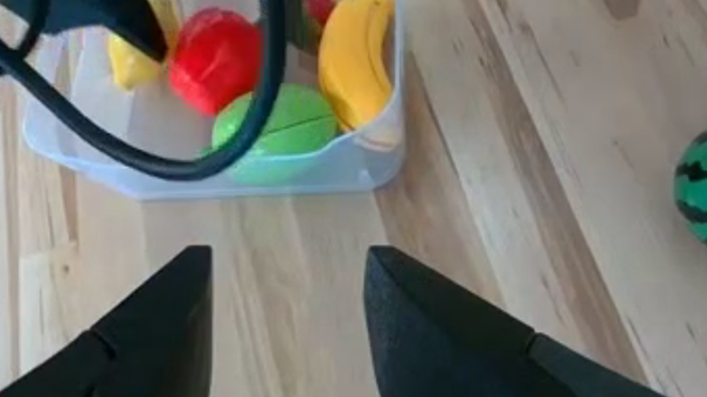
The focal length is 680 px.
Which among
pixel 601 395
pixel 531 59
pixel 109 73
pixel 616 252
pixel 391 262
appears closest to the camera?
pixel 601 395

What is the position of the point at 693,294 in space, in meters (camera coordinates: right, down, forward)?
(0.143, 0.040, 0.317)

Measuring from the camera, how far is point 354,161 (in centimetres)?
33.7

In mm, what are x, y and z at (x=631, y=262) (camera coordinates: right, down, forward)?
(121, 28, 325)

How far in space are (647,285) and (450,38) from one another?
15.7 cm

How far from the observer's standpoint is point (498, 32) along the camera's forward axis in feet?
1.227

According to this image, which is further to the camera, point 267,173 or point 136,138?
point 136,138

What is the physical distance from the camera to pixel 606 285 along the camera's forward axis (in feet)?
1.064

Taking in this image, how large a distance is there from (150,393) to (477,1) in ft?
1.172

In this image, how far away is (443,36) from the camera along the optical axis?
380 mm

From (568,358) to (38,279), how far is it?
14.49 inches

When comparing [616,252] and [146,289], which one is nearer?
[146,289]

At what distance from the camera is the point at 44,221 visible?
0.388 meters

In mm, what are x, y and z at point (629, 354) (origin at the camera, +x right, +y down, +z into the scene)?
(115, 66, 314)

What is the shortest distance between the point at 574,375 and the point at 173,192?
1.067 feet

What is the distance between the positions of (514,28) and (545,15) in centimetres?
1.6

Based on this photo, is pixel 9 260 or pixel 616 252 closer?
pixel 616 252

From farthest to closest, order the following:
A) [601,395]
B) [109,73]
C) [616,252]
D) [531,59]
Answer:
1. [109,73]
2. [531,59]
3. [616,252]
4. [601,395]

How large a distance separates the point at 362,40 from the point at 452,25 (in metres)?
0.061

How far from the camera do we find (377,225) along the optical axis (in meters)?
0.352

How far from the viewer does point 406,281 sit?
9.5cm

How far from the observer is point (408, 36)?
15.16 inches

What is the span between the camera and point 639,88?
34.9 cm
